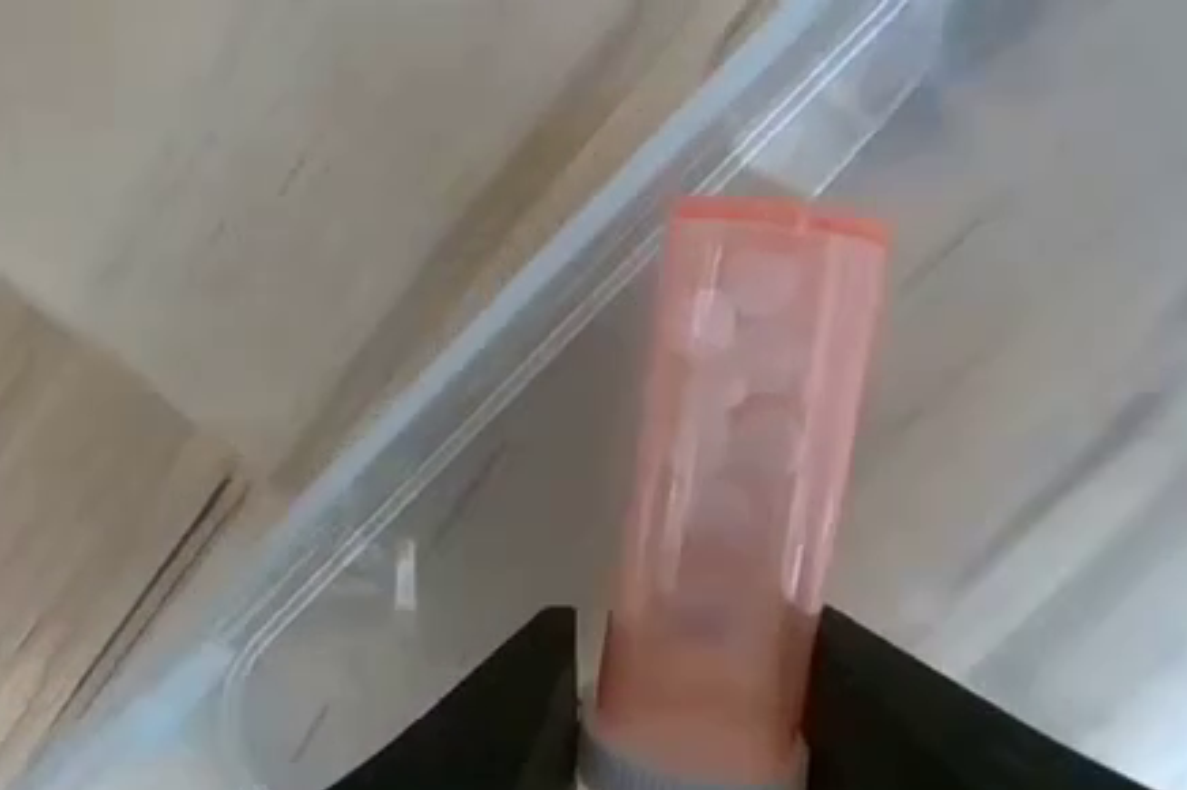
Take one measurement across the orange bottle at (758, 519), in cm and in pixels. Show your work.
Real span ≈ 2.0 cm
Edges: (634, 499), (832, 531)
Span in the image = √((832 - 634)² + (531 - 499)²) = 201 px
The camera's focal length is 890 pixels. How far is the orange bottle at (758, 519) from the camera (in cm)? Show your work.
Depth = focal length · real span / span in the image = 890 · 2.0 / 201 = 8.9 cm
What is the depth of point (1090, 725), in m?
0.131
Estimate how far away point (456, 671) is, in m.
0.123
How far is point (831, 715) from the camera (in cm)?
8.6
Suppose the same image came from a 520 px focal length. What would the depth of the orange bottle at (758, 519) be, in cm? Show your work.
Depth = focal length · real span / span in the image = 520 · 2.0 / 201 = 5.2 cm
